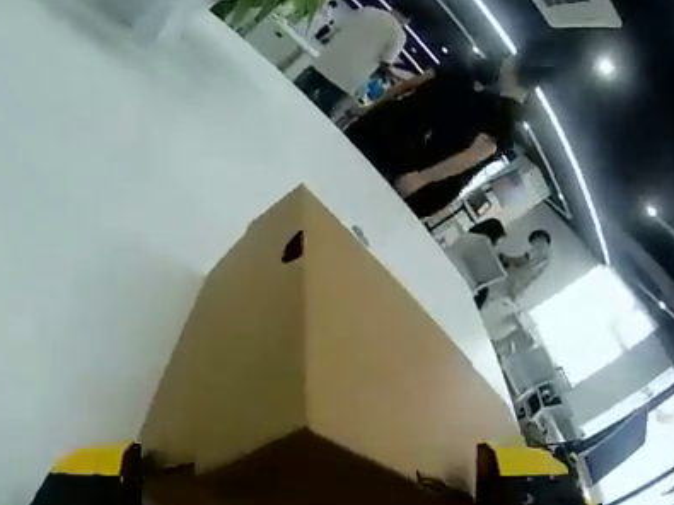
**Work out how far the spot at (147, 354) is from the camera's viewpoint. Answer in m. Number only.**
0.157

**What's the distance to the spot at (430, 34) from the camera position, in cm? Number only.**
537.9

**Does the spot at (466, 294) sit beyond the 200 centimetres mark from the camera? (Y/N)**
N

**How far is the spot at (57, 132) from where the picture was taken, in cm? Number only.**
18.1

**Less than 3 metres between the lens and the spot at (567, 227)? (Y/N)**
N

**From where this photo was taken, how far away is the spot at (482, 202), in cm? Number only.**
362.6

